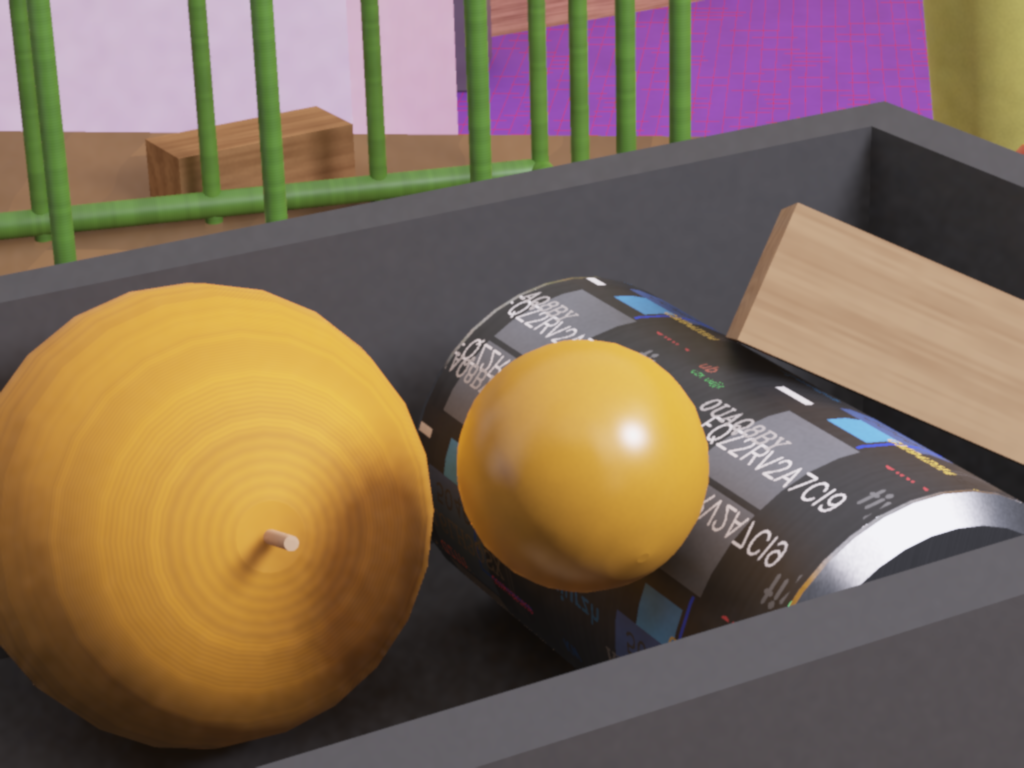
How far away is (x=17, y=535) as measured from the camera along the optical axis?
1.318 feet

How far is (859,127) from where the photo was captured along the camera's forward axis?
0.532 m

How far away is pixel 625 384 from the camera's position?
0.372m

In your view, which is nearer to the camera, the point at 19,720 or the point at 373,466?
the point at 373,466

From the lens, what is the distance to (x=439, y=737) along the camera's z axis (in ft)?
0.990

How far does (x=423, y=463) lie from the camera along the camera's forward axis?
430mm

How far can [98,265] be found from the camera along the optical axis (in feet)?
1.521

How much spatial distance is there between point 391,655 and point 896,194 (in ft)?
0.506

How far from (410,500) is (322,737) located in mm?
52

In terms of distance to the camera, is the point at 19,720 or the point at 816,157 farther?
the point at 816,157

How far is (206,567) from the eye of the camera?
15.58 inches

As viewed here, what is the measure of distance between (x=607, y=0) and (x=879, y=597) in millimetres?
3491

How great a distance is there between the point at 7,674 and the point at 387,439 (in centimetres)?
10.1

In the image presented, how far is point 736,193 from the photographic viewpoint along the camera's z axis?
52.1cm

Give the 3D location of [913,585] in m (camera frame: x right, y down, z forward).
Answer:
(0.055, 0.028, 0.335)

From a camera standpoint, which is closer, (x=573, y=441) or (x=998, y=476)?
(x=573, y=441)

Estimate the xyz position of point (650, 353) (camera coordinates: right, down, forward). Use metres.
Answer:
(0.025, -0.005, 0.432)
